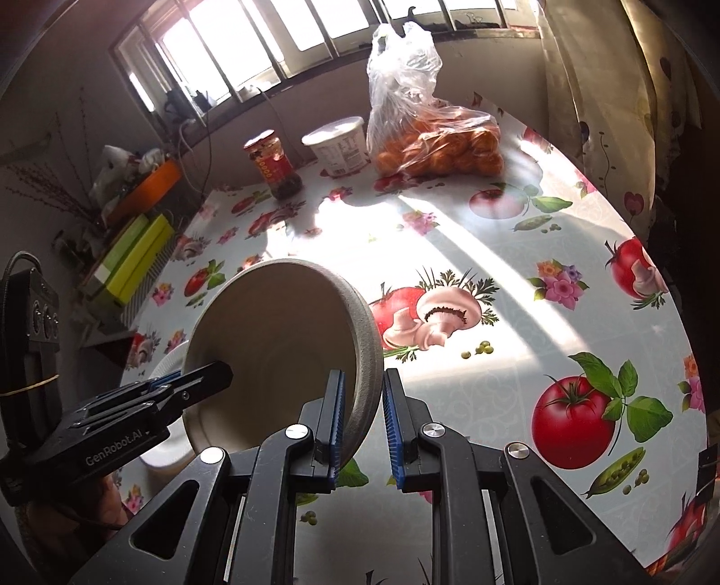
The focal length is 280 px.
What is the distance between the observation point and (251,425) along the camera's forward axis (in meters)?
0.16

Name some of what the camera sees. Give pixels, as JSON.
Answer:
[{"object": "barred window", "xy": [252, 54]}]

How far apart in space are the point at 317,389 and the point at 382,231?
0.22 metres

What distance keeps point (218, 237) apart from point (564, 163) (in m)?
0.64

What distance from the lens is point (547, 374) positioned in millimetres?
164

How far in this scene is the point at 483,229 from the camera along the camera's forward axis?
0.891 ft

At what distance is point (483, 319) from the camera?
213 millimetres

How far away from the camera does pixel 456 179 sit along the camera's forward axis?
34.8cm

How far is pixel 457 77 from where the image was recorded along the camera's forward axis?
0.44m

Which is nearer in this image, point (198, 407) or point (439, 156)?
point (198, 407)

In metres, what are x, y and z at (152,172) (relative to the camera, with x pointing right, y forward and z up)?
(-0.589, 0.554, 0.381)

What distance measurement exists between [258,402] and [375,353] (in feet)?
0.35

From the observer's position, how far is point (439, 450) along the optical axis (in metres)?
0.07

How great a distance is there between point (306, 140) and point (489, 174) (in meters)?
0.33

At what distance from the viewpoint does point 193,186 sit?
0.70 meters

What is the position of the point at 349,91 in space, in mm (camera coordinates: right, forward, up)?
(-23, 509, 505)

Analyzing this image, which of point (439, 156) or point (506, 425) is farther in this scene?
point (439, 156)

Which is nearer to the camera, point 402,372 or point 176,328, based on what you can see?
point 402,372
